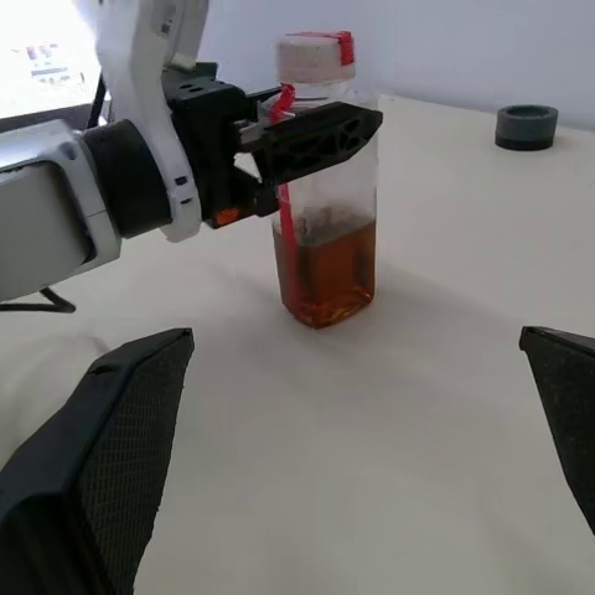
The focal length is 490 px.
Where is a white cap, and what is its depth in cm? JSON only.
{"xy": [310, 58], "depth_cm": 21.0}
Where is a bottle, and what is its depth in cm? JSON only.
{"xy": [324, 222], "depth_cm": 25.8}
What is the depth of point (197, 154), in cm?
20.7
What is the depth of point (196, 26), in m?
0.23
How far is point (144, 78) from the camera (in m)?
0.18
